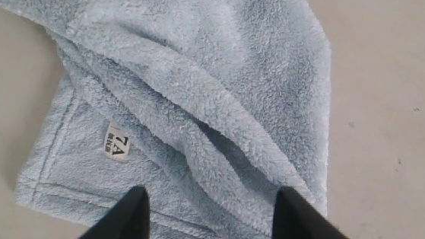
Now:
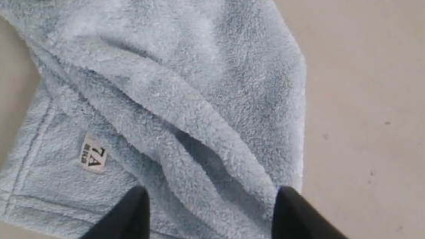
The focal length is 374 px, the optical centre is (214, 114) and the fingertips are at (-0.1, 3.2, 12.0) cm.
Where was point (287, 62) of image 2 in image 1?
[311, 48]
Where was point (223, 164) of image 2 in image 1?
[245, 154]
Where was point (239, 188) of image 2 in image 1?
[262, 177]
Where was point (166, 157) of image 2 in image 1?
[190, 147]
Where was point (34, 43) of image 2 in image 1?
[57, 36]
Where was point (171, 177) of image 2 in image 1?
[195, 167]
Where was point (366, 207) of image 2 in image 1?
[394, 196]
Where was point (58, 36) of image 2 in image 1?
[78, 23]
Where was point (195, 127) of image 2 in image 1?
[215, 117]
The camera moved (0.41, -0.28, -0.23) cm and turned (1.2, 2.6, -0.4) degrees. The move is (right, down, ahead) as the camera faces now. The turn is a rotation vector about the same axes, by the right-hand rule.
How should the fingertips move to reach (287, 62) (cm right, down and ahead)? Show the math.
In image 1: (311, 48)
Lens distortion: small
With the camera's turn undone = (311, 48) rotated by (-1.2, -2.6, 0.4) degrees = (293, 57)
Shift in x = 293 − 287 = 6 px, too small to triangulate
Depth by eye ≈ 27.1 cm
Right of the camera = (x − centre x) × depth / focal length = (287 − 214) × 27.1 / 374 = 5.3 cm
Down from the camera = (y − centre y) × depth / focal length = (62 − 114) × 27.1 / 374 = -3.8 cm
Offset = (right, down, depth) − fingertips = (5.3, -3.8, 27.1) − (-0.1, 3.2, 12.0) = (5.4, -7.0, 15.1) cm
Would closing now pinch that exact spot? no
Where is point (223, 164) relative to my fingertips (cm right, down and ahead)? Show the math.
In image 1: (245, 154)
Lens distortion: small
With the camera's turn undone = (245, 154) rotated by (-1.2, -2.6, 0.4) degrees = (228, 162)
Shift in x = 228 − 223 = 5 px, too small to triangulate
Depth by eye ≈ 25.5 cm
Right of the camera = (x − centre x) × depth / focal length = (223 − 214) × 25.5 / 374 = 0.6 cm
Down from the camera = (y − centre y) × depth / focal length = (164 − 114) × 25.5 / 374 = 3.4 cm
Offset = (right, down, depth) − fingertips = (0.6, 3.4, 25.5) − (-0.1, 3.2, 12.0) = (0.7, 0.2, 13.5) cm
Would closing now pinch that exact spot? no
